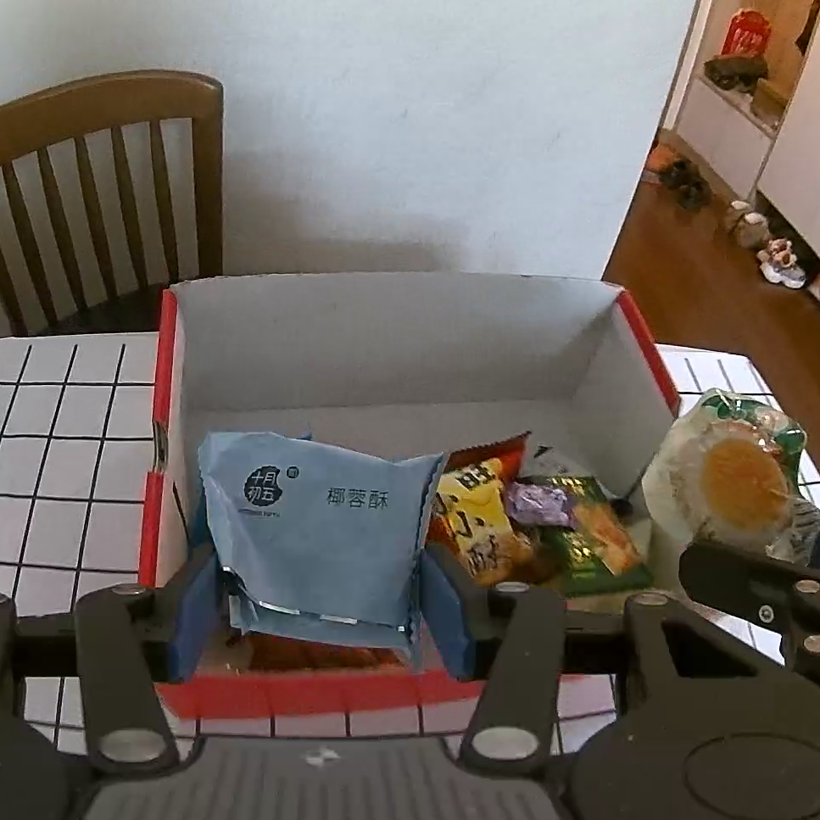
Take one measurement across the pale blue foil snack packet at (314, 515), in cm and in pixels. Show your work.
Physical size ~ 4.9 cm
Endpoints: (299, 638), (323, 443)
Size in pixels = sqrt((323 - 299)**2 + (638 - 443)**2) = 196 px
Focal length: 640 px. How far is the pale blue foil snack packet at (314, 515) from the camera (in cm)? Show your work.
Distance from the camera = focal length * physical size / size in pixels = 640 * 4.9 / 196 = 16.0 cm
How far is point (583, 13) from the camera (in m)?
0.84
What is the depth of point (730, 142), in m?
2.08
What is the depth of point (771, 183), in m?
1.89
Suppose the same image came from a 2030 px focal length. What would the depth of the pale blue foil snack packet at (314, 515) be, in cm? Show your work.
Distance from the camera = focal length * physical size / size in pixels = 2030 * 4.9 / 196 = 50.8 cm
